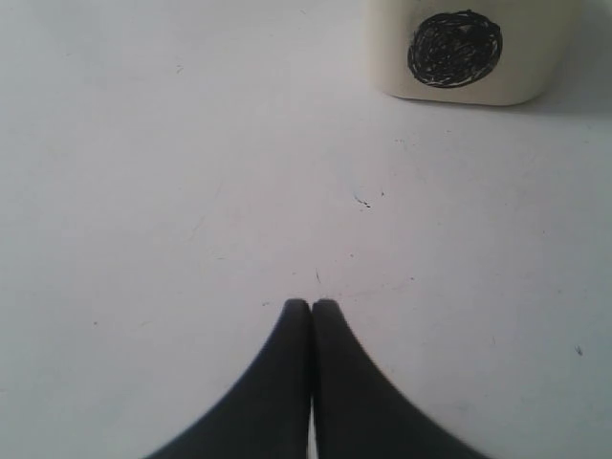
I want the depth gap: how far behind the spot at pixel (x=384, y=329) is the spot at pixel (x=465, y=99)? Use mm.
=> 147 mm
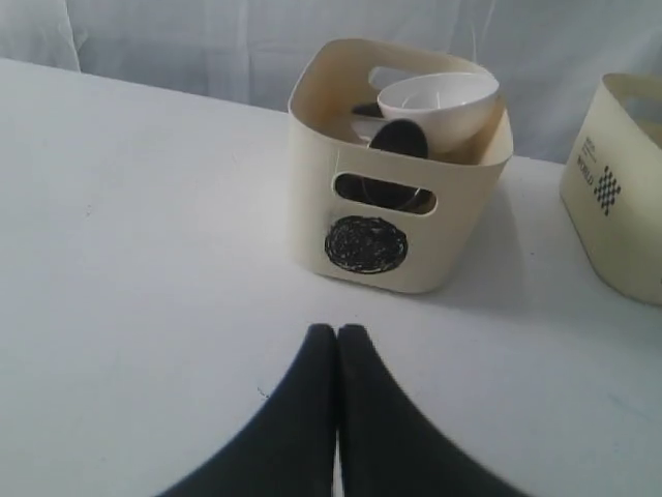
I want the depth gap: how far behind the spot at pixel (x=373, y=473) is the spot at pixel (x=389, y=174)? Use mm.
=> 300 mm
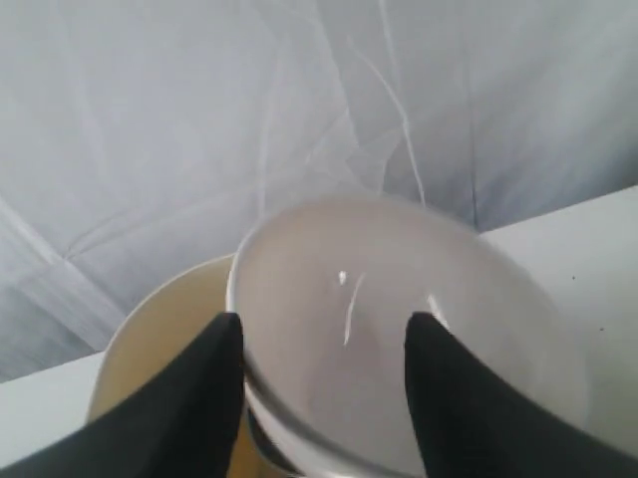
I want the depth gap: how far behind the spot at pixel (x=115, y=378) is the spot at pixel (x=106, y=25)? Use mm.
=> 92 mm
